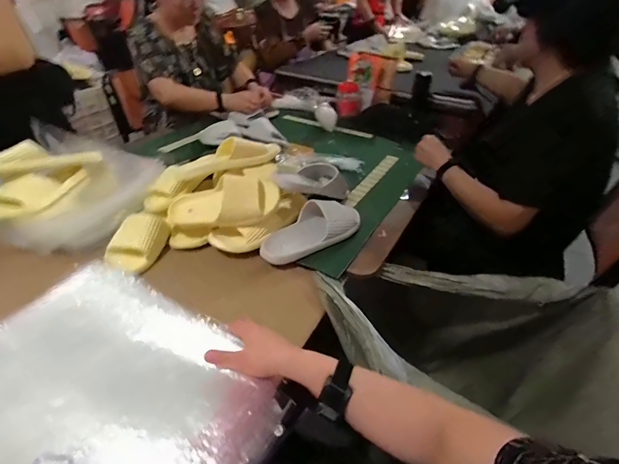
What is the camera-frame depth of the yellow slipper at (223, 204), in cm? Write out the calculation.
Opposite edges: (172, 202), (280, 197)
Real size across the view ≈ 23.4 cm
Size in the image = sqrt((280 - 172)^2 + (202 - 197)^2) = 108 px
Focal length ≈ 340 px
Depth = focal length * real size / size in the image = 340 * 23.4 / 108 = 73.7 cm
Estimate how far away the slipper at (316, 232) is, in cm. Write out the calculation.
Opposite edges: (259, 253), (357, 210)
Real size across the view ≈ 23.9 cm
Size in the image = sqrt((357 - 259)^2 + (253 - 210)^2) = 107 px
Depth = focal length * real size / size in the image = 340 * 23.9 / 107 = 75.9 cm
